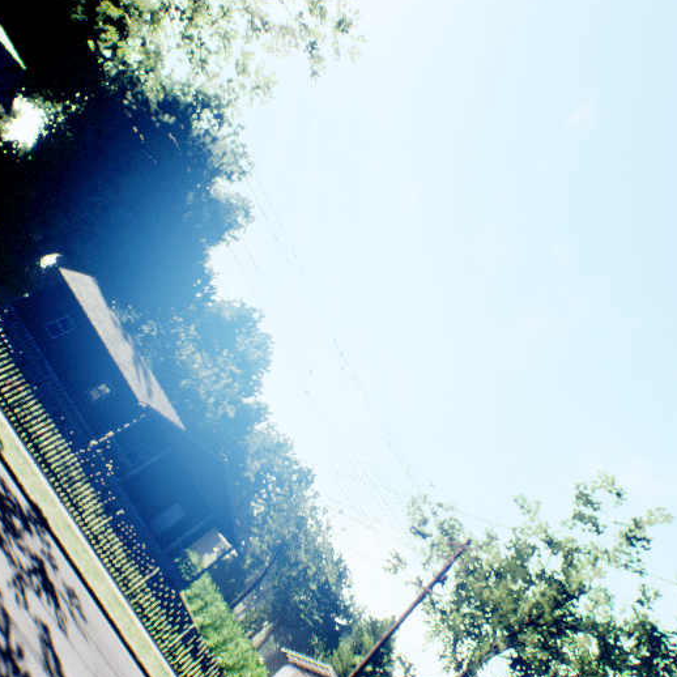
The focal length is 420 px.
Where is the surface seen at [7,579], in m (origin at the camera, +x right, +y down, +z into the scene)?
(-5.46, 3.94, 6.55)

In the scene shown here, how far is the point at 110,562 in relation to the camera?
13723mm

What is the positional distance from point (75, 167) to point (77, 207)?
776 cm

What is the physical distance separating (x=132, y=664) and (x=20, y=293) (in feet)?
184

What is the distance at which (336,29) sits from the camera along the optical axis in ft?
69.5

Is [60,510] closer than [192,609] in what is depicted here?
Yes

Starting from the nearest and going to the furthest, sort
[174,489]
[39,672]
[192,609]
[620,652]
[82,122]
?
1. [39,672]
2. [620,652]
3. [174,489]
4. [192,609]
5. [82,122]

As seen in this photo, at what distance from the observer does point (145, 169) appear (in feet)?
168

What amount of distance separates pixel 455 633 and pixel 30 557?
20.6 meters

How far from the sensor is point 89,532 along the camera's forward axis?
13.5 meters

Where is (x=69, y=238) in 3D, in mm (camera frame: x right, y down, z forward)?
(-38898, -14405, 57996)

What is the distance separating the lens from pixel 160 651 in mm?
13560

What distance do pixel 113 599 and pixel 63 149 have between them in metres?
50.8

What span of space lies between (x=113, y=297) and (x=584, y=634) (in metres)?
73.4

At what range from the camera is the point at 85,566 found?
1097 cm

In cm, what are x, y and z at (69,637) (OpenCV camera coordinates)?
(-511, 563, 762)

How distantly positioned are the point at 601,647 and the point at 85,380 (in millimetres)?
33701

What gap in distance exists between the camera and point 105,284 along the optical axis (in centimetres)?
6844

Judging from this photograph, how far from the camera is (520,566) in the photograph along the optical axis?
791 inches

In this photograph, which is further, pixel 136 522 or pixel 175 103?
pixel 175 103

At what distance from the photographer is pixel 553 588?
20528 millimetres

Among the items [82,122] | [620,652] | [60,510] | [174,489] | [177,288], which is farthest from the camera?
[177,288]

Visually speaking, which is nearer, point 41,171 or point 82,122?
point 41,171
